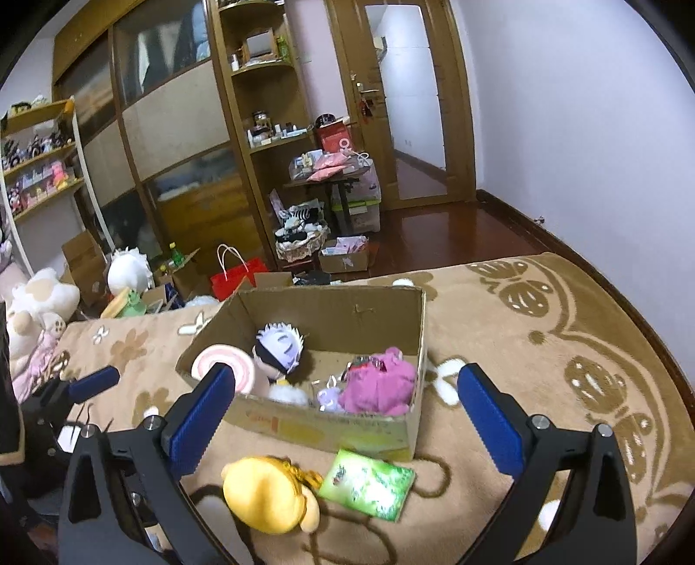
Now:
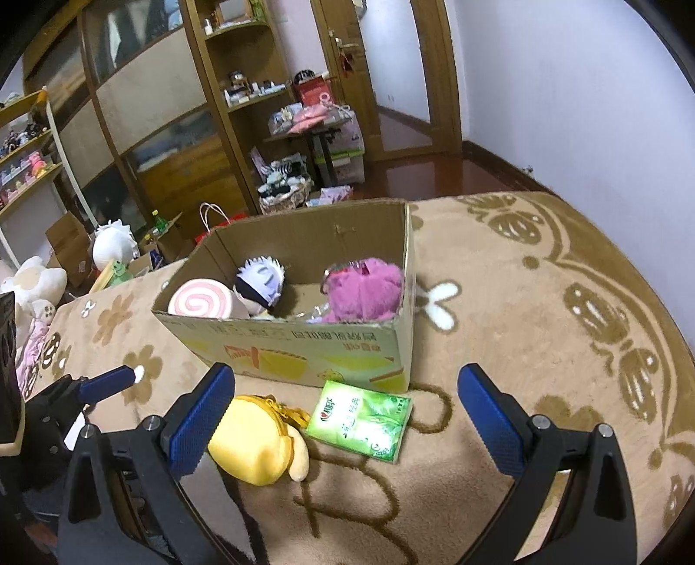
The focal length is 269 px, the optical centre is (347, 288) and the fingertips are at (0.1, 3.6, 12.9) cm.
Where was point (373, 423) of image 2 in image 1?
[379, 489]
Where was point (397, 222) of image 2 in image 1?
[414, 310]
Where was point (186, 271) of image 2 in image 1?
[208, 333]
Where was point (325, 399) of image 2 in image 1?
[337, 466]
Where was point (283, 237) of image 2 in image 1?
[303, 308]
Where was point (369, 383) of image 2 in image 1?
[378, 453]
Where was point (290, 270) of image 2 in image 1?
[308, 338]
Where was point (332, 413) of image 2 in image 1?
[343, 478]
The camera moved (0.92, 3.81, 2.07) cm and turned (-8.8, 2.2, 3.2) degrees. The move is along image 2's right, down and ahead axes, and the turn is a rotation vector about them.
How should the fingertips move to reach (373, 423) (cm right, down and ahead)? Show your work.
Same point in image 1: (379, 489)
Lens distortion: too large to triangulate
Depth by eye ~ 18.2 cm
Right of the camera ~ 2.0 cm
Down from the camera ~ 10.1 cm
From the fingertips = (right, down, depth) - fingertips = (2.0, 10.1, 18.2) - (0.1, 3.6, 12.9) = (1.9, 6.5, 5.3) cm
Between the fingers? no
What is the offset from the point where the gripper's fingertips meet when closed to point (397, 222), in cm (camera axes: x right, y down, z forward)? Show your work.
Same point in image 1: (414, 310)
Lens distortion: small
With the camera's turn undone = (414, 310) rotated by (8.8, -2.2, -3.2) degrees = (403, 265)
Disparity in y = 265 - 222 = 43 px
Pixels from centre = 265 - 288 = -23 px
Depth = (focal length * move down - pixels from centre * move ahead) / disparity = (269 * 3.81 - (-23) * 2.07) / 43 = (1024.89 - (-47.61)) / 43 = 1072.5 / 43 = 24.9 cm
Right of the camera ~ 4.9 cm
Down from the camera ~ -6.3 cm
From the fingertips = (right, down, depth) - fingertips = (4.9, -6.3, 24.9) - (0.1, 3.6, 12.9) = (4.8, -9.9, 12.0) cm
Between the fingers? no
